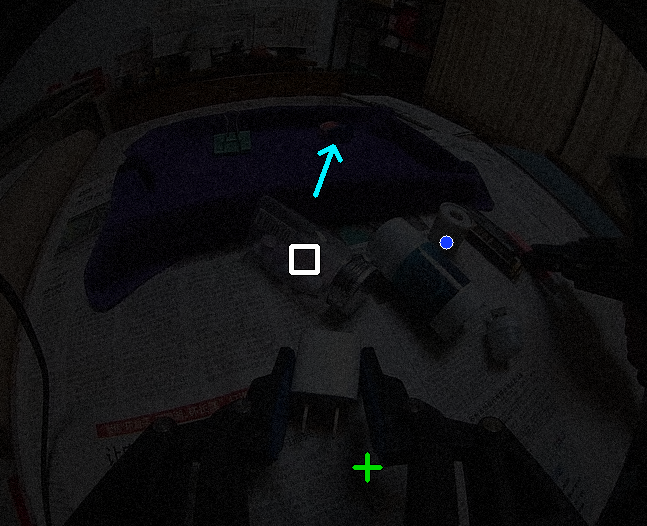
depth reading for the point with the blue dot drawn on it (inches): 7
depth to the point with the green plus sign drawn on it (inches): 4
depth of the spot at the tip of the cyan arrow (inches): 12
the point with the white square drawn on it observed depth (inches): 6
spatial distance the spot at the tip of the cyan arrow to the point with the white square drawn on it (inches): 8
